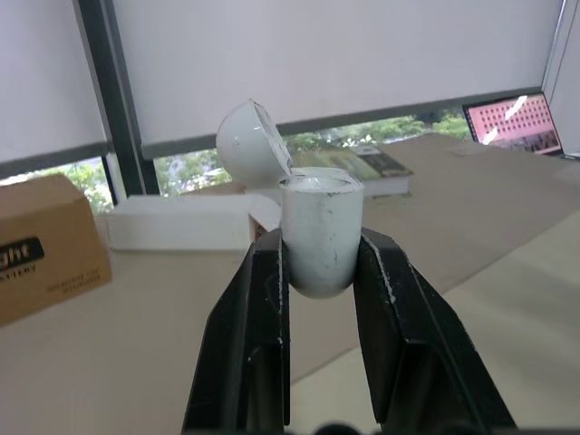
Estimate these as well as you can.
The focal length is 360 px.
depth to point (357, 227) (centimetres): 8
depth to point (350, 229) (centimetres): 8
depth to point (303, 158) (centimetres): 53
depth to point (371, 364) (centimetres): 8
